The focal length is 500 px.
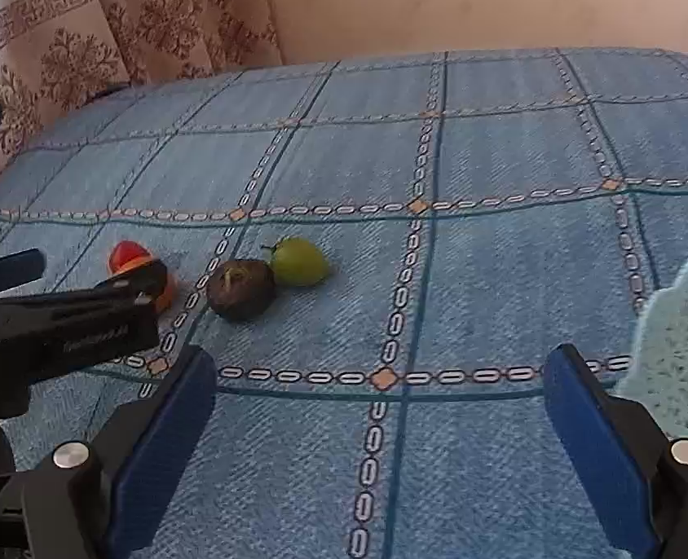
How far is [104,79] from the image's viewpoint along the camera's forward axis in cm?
64.8

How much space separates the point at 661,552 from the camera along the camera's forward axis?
53mm

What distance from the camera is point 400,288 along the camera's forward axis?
265 mm

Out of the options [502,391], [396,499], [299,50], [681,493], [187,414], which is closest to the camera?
[681,493]

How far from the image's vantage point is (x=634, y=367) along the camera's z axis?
0.14 metres

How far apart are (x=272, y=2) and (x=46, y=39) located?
2.204ft

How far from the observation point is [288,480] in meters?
0.20

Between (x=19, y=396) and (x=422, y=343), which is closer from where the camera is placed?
(x=19, y=396)

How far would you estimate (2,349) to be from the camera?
0.463ft

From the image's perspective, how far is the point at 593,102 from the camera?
357 mm

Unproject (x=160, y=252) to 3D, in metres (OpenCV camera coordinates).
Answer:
(-0.128, -0.017, 0.332)

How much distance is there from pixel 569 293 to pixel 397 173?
0.15 meters

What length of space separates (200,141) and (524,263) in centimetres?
30.9

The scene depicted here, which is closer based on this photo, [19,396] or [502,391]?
[19,396]

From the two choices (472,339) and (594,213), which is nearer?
(472,339)

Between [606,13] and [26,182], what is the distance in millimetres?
1148

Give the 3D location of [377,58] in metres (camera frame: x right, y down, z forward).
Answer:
(0.035, -0.247, 0.522)

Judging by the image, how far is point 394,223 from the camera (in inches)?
12.11

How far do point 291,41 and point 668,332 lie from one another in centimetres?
120.6

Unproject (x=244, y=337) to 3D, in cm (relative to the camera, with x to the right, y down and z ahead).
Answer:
(-5.4, 3.2, 26.7)

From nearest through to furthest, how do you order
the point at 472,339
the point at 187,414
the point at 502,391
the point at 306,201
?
1. the point at 187,414
2. the point at 502,391
3. the point at 472,339
4. the point at 306,201

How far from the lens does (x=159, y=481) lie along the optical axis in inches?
3.32

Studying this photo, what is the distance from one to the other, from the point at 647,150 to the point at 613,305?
14.4 cm
